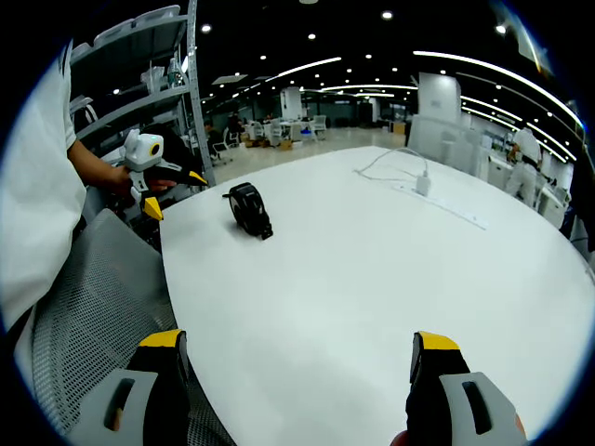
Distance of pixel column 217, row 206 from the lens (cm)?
44.9 cm

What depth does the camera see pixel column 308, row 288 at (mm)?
238 mm

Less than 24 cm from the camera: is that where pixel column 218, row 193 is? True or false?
False

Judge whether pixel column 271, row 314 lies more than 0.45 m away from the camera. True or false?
False

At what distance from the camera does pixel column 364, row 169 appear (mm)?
609 mm

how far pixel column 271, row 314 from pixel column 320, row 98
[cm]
578.5 cm

